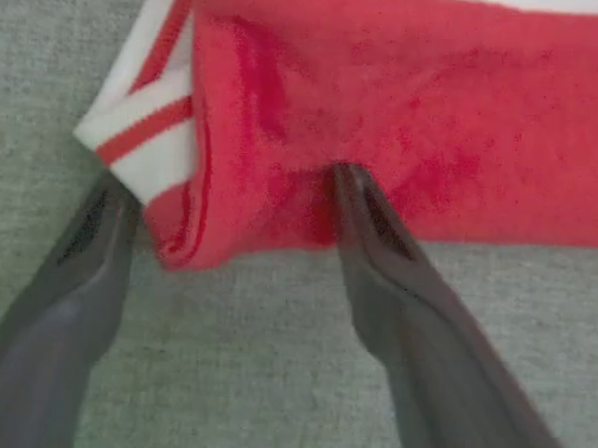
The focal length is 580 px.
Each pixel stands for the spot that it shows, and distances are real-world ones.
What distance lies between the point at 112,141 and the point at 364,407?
0.066 metres

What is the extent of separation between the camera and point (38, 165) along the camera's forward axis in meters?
0.093

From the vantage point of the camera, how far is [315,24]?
0.092 meters

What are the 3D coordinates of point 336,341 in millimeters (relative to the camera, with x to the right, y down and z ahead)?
(6, 21, 109)

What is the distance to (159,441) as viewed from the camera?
10.3 cm

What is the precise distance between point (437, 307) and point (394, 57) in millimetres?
45

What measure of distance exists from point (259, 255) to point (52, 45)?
5.2 cm

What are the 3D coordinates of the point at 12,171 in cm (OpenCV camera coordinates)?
(-4.9, -0.9, 9.2)

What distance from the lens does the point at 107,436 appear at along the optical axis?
0.100 m

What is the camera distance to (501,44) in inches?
4.17

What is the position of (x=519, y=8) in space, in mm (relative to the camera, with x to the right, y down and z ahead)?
(40, -39, 106)

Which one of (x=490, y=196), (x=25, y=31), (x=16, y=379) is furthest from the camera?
(x=490, y=196)

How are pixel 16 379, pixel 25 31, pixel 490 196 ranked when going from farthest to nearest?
pixel 490 196
pixel 25 31
pixel 16 379

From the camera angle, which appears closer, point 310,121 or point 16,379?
point 16,379

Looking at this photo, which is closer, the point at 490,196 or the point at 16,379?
the point at 16,379

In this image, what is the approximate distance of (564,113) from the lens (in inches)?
4.49

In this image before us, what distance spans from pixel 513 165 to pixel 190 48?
0.207 ft

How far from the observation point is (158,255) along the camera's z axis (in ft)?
0.306

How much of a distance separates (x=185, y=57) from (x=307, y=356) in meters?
0.057

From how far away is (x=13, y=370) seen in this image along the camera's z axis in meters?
0.066

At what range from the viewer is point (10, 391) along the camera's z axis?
2.52 inches

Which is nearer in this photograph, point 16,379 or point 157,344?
point 16,379
